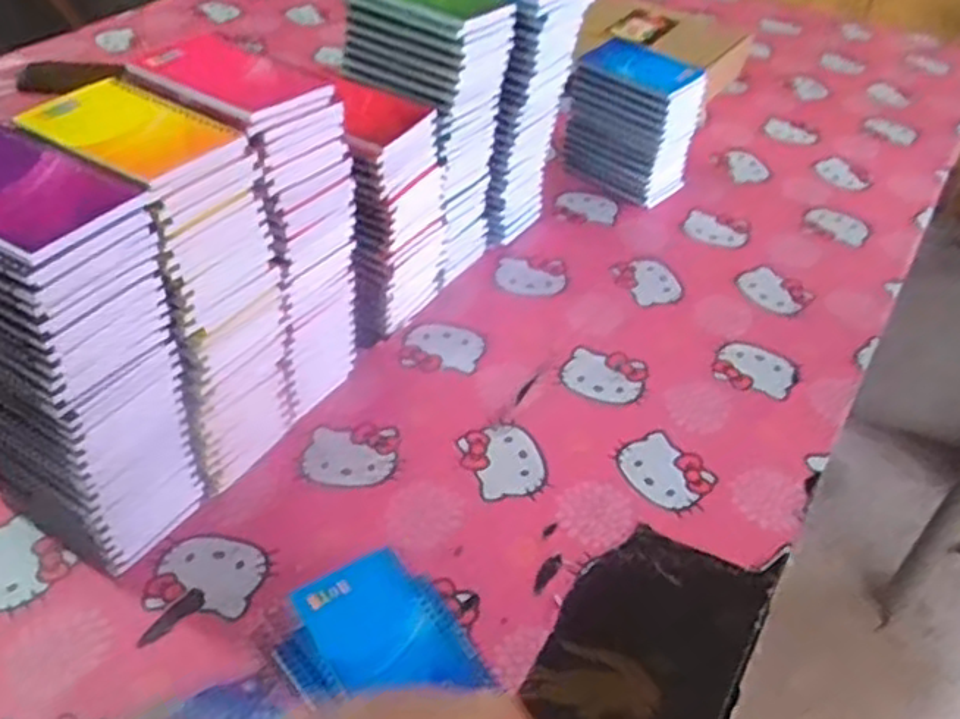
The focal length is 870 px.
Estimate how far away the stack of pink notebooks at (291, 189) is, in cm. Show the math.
Endpoints: (182, 38), (345, 378)
Physical size ≈ 32.0 cm
Size in the image = √((345 − 182)² + (378 − 38)²) = 377 px
Distance = focal length × physical size / size in the image = 870 × 32.0 / 377 = 73.8 cm
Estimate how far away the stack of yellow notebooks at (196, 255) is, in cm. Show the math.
Endpoints: (99, 79), (285, 433)
Physical size ≈ 30.5 cm
Size in the image = √((285 − 99)² + (433 − 79)²) = 400 px
Distance = focal length × physical size / size in the image = 870 × 30.5 / 400 = 66.3 cm
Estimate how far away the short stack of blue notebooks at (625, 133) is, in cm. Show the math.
Endpoints: (649, 50), (611, 192)
Physical size ≈ 17.9 cm
Size in the image = √((649 − 611)² + (192 − 50)²) = 147 px
Distance = focal length × physical size / size in the image = 870 × 17.9 / 147 = 105.9 cm
